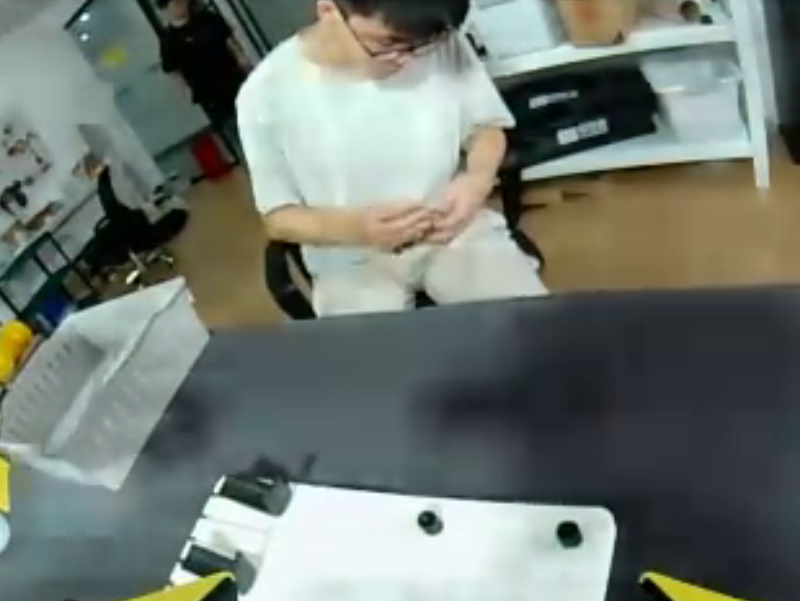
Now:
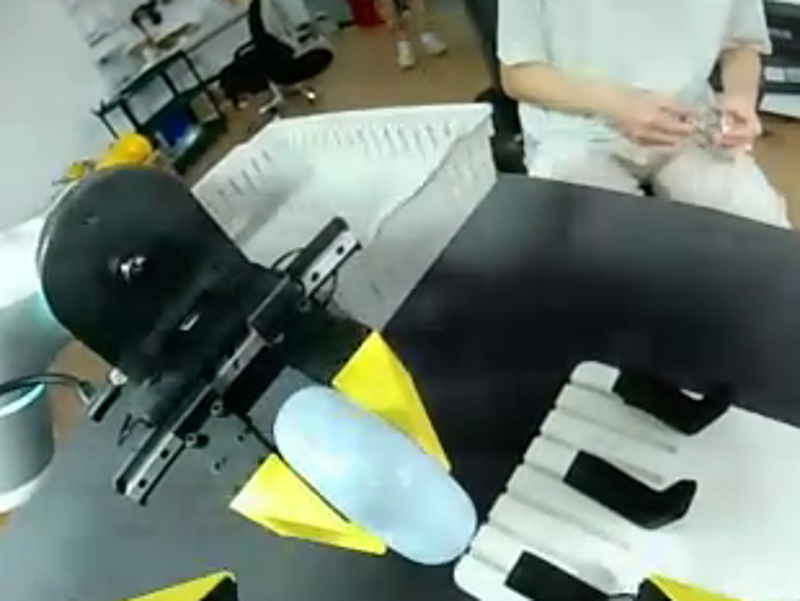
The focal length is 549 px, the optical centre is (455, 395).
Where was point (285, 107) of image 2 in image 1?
[147, 275]
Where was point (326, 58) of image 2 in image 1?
[181, 217]
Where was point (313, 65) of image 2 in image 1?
[170, 227]
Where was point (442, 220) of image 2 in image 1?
[160, 390]
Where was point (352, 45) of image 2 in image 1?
[206, 199]
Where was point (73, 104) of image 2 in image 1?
out of view
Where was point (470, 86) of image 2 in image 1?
hidden
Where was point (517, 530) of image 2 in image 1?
out of view
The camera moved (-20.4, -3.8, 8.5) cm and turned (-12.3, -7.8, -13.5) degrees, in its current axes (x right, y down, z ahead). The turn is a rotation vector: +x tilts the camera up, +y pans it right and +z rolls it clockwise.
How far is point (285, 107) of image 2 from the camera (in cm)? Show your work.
Match in image 1: (147, 275)
Lens distortion: too large to triangulate
Estimated depth ≈ 308.1 cm
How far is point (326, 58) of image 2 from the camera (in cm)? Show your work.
Match in image 1: (181, 217)
Lens distortion: too large to triangulate
Estimated depth ≈ 337.5 cm
